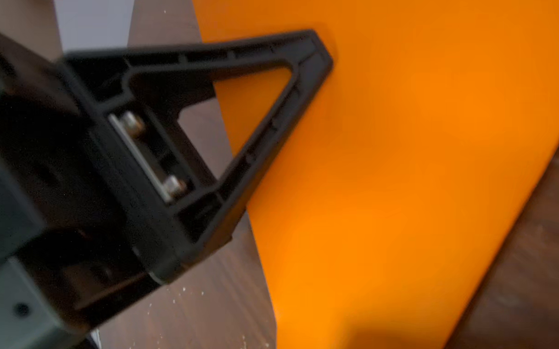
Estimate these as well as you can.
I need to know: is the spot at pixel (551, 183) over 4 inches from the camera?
no

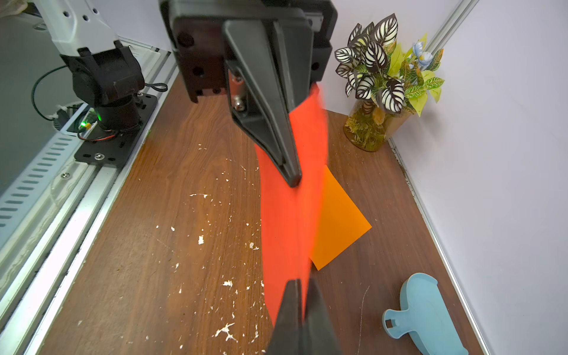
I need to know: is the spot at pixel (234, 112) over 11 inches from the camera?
no

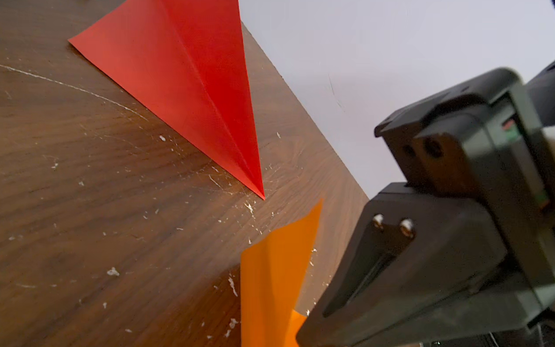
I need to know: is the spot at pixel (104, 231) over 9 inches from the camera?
no

